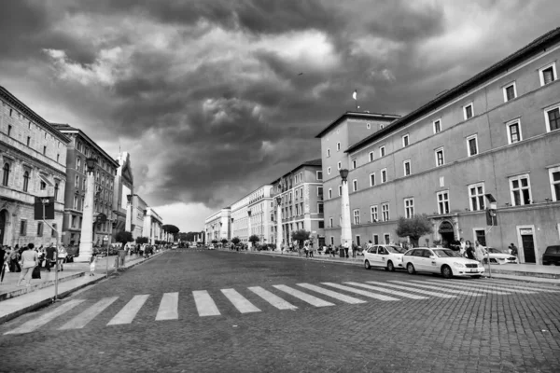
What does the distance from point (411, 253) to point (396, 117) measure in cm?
4254

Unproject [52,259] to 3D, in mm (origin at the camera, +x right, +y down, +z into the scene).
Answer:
(-15152, 4885, 23656)

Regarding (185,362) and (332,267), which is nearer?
(185,362)

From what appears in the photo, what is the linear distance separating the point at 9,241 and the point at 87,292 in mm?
34200

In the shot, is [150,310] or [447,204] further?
[447,204]

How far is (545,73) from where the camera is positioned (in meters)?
25.5

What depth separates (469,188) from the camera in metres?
31.7

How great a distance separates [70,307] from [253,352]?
7.84 m

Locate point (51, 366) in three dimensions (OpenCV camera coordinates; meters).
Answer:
(-3.35, 2.64, 5.21)

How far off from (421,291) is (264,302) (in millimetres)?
5717

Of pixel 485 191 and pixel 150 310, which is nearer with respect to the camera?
pixel 150 310

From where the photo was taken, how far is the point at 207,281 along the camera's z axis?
16.5 meters

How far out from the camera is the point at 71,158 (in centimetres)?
5816

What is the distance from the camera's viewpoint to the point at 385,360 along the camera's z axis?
516 centimetres

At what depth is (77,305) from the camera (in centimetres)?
1102

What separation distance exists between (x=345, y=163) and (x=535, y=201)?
32.3 meters

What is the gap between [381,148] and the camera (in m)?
47.3

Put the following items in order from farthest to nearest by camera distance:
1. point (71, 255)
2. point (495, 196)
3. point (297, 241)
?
1. point (297, 241)
2. point (71, 255)
3. point (495, 196)

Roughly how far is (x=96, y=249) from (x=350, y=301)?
1768 inches

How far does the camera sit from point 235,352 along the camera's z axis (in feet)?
18.5

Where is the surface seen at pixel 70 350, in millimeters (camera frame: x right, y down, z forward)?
(-3555, 2779, 6020)

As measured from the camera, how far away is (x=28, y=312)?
393 inches

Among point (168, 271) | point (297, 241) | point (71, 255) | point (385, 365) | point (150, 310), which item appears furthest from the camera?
point (297, 241)
